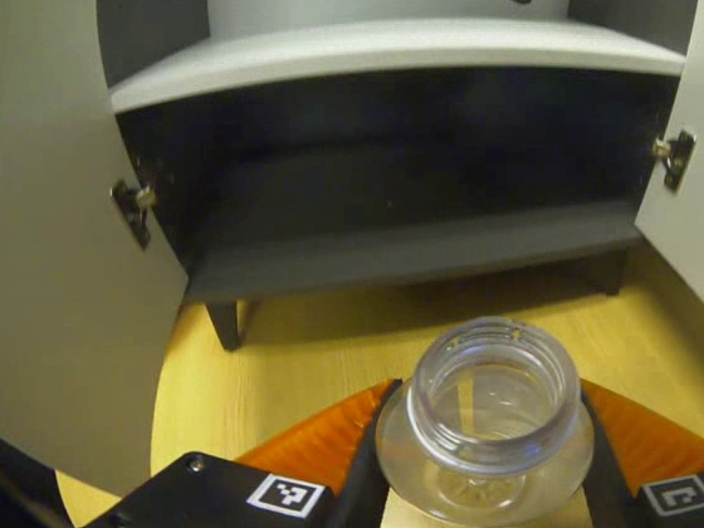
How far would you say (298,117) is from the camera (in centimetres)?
53.4

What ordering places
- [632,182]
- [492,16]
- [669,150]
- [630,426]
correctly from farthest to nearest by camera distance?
[492,16], [632,182], [669,150], [630,426]

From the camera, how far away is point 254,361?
0.42 meters

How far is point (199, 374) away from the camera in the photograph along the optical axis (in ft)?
1.37

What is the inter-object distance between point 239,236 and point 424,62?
0.845 feet

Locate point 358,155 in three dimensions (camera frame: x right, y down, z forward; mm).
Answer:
(4, -153, 490)

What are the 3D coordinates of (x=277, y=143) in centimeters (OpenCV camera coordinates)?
(-11.5, -18.7, 54.8)

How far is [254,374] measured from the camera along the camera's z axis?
1.353ft

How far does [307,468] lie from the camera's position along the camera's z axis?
0.10 m

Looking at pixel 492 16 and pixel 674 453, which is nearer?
pixel 674 453

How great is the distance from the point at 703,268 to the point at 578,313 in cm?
17.7

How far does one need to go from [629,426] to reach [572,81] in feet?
1.64

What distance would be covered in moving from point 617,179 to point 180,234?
0.46 m

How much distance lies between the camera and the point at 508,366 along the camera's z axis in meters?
0.11

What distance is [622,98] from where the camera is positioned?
0.31 metres

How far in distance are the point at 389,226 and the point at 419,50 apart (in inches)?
7.57

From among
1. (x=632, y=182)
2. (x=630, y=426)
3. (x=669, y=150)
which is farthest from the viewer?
(x=632, y=182)

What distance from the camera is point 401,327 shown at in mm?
431

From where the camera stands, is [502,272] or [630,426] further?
[502,272]

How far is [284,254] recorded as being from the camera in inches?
14.36

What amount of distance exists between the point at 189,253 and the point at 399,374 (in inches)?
9.62

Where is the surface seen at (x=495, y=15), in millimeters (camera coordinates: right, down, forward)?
(162, -368, 406)

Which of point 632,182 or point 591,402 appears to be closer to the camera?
point 591,402
